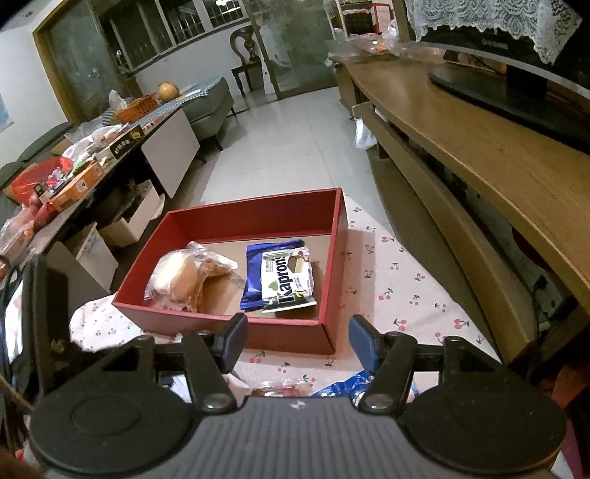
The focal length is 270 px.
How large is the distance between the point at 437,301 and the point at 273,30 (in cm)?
256.5

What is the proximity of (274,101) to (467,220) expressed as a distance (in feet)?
7.719

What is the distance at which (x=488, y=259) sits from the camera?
23.1 cm

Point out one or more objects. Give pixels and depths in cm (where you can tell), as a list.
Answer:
- orange basket (136, 107): 131.5 cm
- wooden chair (246, 55): 273.5 cm
- cherry-print tablecloth (412, 294): 28.0 cm
- round fruit (168, 90): 142.0 cm
- long wooden console (490, 155): 22.5 cm
- white lace cover (490, 18)

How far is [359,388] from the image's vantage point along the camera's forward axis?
0.216 m

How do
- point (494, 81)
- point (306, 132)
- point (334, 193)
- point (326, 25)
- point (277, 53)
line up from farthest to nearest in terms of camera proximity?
point (277, 53), point (326, 25), point (306, 132), point (494, 81), point (334, 193)

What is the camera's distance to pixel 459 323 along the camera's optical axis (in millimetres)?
241

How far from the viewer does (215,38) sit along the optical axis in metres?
2.533

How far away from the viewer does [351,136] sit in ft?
4.023

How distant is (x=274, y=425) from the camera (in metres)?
0.049

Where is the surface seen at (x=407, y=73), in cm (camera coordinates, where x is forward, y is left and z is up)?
(54.2, -27.7, 46.3)

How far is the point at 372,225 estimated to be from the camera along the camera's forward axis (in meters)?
0.369

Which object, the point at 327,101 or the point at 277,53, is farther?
the point at 277,53

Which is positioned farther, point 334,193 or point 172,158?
point 172,158

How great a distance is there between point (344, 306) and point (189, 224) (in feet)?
0.907

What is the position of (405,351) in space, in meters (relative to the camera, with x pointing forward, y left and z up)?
(0.080, -0.035, -0.030)

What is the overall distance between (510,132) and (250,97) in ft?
9.571

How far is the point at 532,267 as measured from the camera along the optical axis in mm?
198
